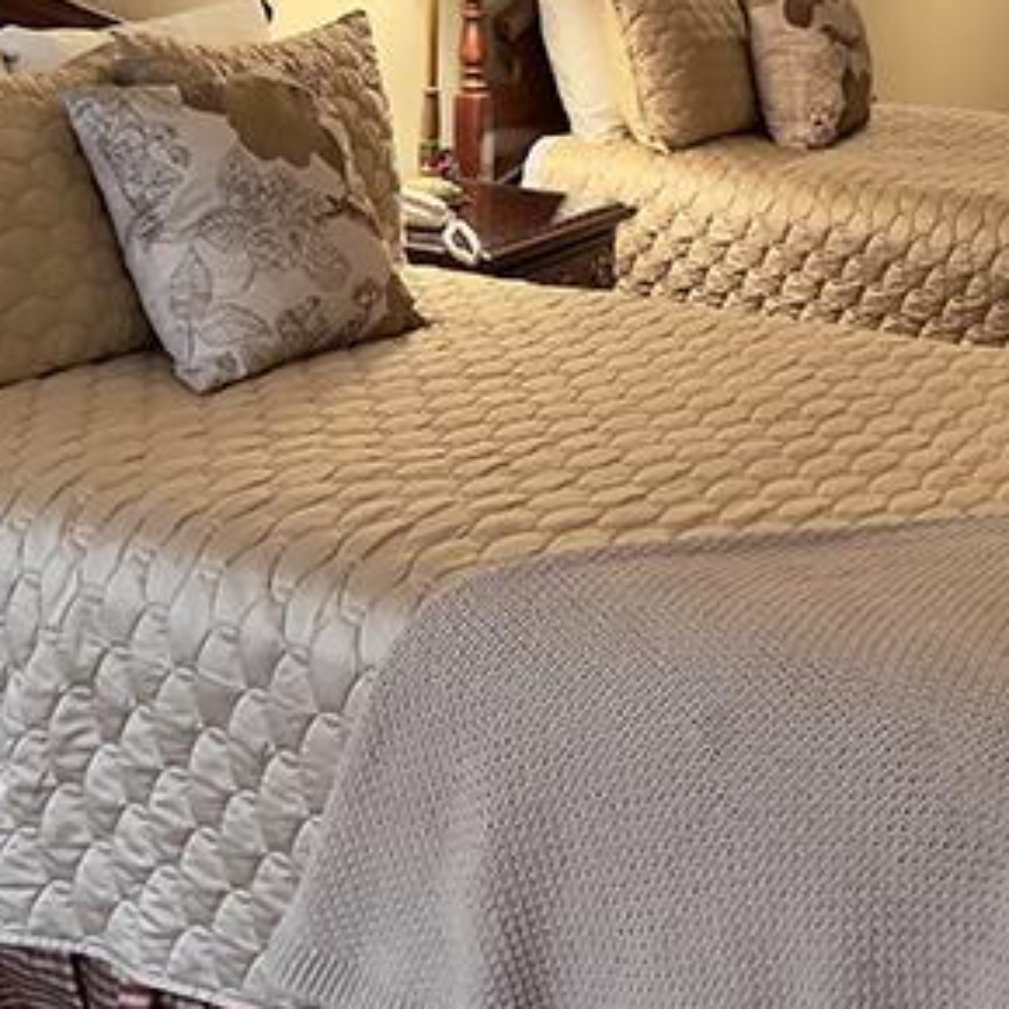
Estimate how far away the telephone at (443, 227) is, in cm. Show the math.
Opposite edges: (453, 181), (453, 261)
Physical size across the view ≈ 13.9 cm
Size in pixels = 261 − 181 = 80 px
Focal length ≈ 2060 px
Depth = focal length × physical size / size in pixels = 2060 × 13.9 / 80 = 357.9 cm
